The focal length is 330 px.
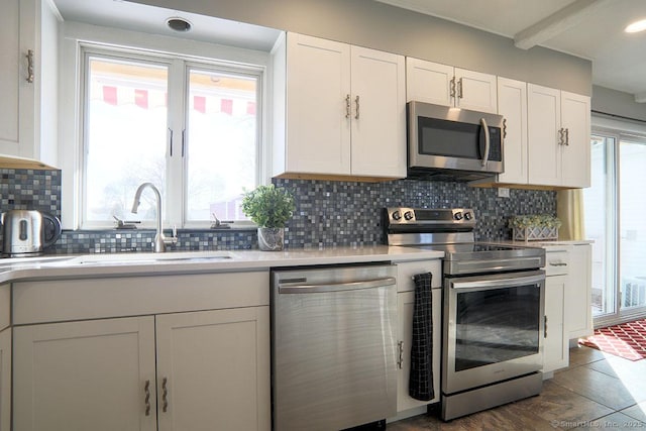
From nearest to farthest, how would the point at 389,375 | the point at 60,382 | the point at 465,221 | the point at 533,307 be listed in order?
the point at 60,382
the point at 389,375
the point at 533,307
the point at 465,221

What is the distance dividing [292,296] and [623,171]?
169 inches

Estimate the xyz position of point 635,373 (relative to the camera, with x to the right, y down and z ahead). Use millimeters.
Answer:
(2314, 1174, 2441)

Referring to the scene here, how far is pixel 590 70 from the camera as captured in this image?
295cm

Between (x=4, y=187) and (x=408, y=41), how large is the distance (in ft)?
8.23

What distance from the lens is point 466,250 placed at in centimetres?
202

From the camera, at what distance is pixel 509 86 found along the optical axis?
2.55 meters

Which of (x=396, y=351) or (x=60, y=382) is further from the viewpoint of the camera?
(x=396, y=351)

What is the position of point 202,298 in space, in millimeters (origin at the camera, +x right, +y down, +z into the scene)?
(-518, 355, 1415)

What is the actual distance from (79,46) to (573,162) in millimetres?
3710

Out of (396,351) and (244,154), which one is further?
(244,154)

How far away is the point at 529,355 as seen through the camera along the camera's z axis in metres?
2.11

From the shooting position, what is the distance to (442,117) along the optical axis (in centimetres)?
223

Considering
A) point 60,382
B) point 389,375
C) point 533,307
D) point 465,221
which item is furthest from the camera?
point 465,221

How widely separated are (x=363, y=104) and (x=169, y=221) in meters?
1.42

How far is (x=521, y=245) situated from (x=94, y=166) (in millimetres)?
2799

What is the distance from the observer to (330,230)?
2293mm

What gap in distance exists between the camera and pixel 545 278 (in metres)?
2.23

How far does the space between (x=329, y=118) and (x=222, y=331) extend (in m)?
1.32

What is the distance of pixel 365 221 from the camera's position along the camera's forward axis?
94.1 inches

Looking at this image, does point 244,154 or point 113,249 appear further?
point 244,154

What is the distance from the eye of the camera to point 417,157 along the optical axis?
2.15 m

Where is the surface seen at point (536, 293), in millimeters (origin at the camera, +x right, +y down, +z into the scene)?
(1396, 508, 2156)
